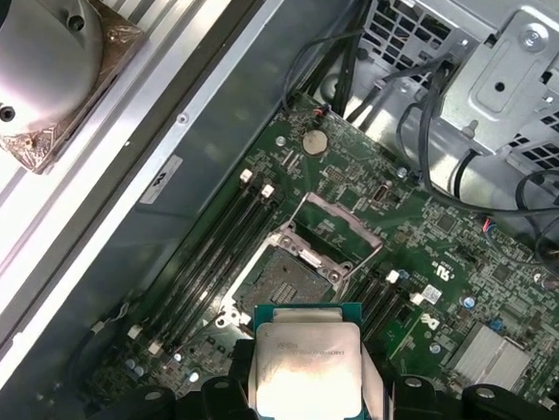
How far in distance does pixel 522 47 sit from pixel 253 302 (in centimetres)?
25.0

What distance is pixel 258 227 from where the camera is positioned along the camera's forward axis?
303mm

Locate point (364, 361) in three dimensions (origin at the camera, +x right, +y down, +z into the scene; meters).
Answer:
(0.033, 0.060, 0.149)

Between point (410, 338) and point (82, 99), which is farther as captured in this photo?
point (82, 99)

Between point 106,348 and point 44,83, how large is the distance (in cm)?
21.3

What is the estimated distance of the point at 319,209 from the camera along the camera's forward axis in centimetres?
30.6

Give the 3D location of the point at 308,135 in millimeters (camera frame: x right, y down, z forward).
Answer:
(23, -60, 304)

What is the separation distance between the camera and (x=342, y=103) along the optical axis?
32.0 cm

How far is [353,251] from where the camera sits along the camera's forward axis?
0.994ft

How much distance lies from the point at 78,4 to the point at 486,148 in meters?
0.333

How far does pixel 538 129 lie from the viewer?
0.867 ft

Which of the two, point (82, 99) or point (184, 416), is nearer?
point (184, 416)

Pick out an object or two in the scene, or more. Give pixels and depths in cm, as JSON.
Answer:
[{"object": "cpu", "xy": [308, 371], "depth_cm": 15.3}]

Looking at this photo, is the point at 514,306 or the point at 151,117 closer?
the point at 151,117

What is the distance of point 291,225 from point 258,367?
0.160 metres

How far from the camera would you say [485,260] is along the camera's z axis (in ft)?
0.973

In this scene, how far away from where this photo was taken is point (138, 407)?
0.100m

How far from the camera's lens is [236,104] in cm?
21.7
